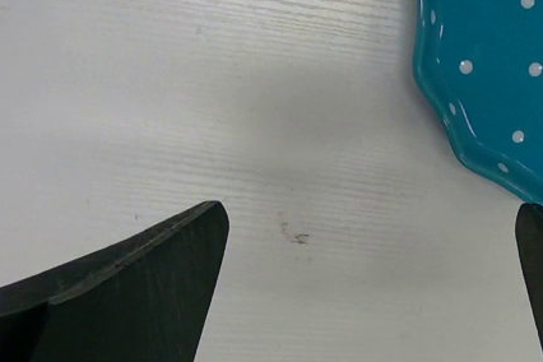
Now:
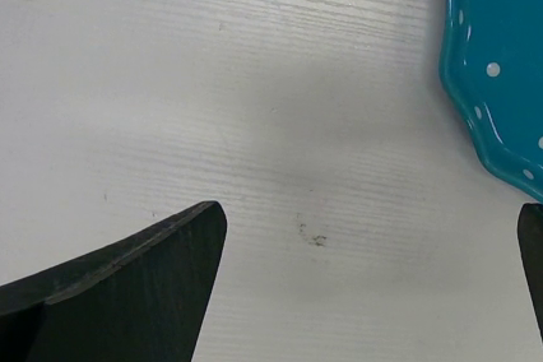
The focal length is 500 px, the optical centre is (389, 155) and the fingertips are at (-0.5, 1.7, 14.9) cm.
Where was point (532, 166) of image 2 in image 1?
[506, 160]
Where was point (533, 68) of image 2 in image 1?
[504, 64]
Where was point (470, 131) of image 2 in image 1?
[445, 128]
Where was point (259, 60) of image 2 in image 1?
[237, 63]
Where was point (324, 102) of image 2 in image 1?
[302, 103]
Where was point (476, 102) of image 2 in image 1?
[450, 99]
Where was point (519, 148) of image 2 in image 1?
[493, 143]
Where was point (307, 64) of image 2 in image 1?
[285, 66]
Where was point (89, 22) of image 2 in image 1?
[66, 29]
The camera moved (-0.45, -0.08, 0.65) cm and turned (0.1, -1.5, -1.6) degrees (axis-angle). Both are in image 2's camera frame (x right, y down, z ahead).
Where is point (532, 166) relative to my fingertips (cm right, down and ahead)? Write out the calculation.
Match in image 1: (506, 160)
Lens distortion: small
Corrected for the turn = (506, 160) rotated by (-0.1, 1.5, 1.6) degrees = (520, 164)
Shift in x = 520 - 532 = -12 px
Pixels from centre = 520 - 389 = 131 px
Depth = (focal length * move right - pixels from centre * move ahead) / shift = (500 * (-0.45) - 131 * 0.65) / (-12) = (-225 - 85.15) / (-12) = -310.15 / (-12) = 25.8 cm
Right of the camera = (x - centre x) * depth / focal length = (532 - 389) * 25.8 / 500 = 7.4 cm
Down from the camera = (y - centre y) * depth / focal length = (166 - 155) * 25.8 / 500 = 0.6 cm
From the fingertips = (right, down, depth) - fingertips = (7.4, 0.6, 25.8) - (-0.5, 1.7, 14.9) = (7.9, -1.1, 10.9) cm
Would the fingertips close on that exact spot? no
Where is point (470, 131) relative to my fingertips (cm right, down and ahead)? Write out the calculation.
Match in image 1: (445, 128)
Lens distortion: small, but there's too little parallax to triangulate reliably
Estimated depth ≈ 24.9 cm
Right of the camera = (x - centre x) * depth / focal length = (470 - 389) * 24.9 / 500 = 4.0 cm
Down from the camera = (y - centre y) * depth / focal length = (131 - 155) * 24.9 / 500 = -1.2 cm
From the fingertips = (right, down, depth) - fingertips = (4.0, -1.2, 24.9) - (-0.5, 1.7, 14.9) = (4.5, -2.9, 10.0) cm
Would the fingertips close on that exact spot? no
